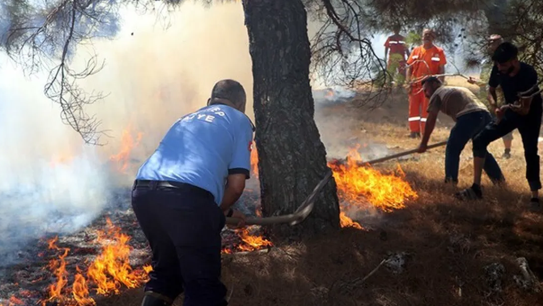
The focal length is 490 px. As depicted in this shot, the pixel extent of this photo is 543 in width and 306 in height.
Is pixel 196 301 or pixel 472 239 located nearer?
pixel 196 301

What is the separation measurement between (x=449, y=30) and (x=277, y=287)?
4990 millimetres

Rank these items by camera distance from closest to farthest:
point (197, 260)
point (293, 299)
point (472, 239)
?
point (197, 260)
point (293, 299)
point (472, 239)

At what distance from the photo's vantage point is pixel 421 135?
36.1 ft

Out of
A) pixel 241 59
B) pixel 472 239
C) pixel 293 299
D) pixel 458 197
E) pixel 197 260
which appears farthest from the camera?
pixel 241 59

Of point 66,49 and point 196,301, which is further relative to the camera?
point 66,49

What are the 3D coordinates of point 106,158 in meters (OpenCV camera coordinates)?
(-3.16, 0.10, 9.46)

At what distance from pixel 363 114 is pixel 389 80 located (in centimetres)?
730

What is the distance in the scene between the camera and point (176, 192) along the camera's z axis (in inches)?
110

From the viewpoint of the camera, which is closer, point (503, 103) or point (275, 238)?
point (275, 238)

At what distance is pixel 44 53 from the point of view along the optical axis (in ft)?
18.5

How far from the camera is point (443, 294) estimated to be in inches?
145

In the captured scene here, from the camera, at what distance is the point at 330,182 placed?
4.67 metres

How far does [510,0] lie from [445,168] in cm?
222

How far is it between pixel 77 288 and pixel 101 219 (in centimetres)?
218

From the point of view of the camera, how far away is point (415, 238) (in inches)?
176

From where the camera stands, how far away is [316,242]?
441cm

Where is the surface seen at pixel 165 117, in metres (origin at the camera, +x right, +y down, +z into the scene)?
(-2.59, -0.85, 12.04)

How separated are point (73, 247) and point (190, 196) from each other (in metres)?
3.21

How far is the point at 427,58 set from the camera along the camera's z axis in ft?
33.2

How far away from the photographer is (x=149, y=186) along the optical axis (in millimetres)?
2856

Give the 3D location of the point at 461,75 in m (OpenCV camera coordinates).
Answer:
(2.63, -1.07, 6.81)

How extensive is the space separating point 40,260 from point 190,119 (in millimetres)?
3004
